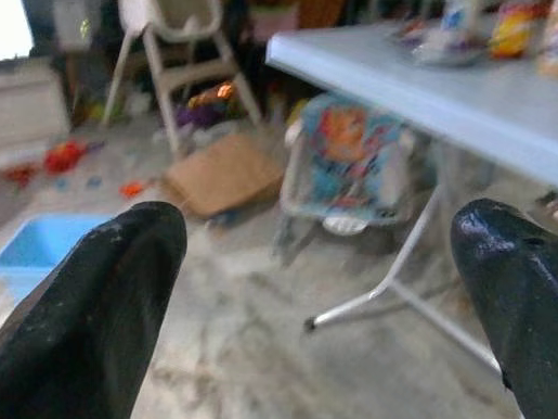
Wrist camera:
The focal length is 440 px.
Of the two, point (53,224) and point (267,388), which is closest to the camera? Answer: Point (267,388)
How far away from the viewer does point (533,282) sit? Spell it out. Answer: Seven centimetres
How much distance separates the camera from point (339,212)? Spell it out. Answer: One hundred sixteen centimetres
Find the distance between point (402,206) and the camera. Spell it out. Answer: One hundred eighteen centimetres
Tell me the distance from the camera to point (276,389). Spell it out. Answer: Ninety-five centimetres
Tell me the distance from the viewpoint to point (249,410). Spell it out. Answer: Ninety-one centimetres
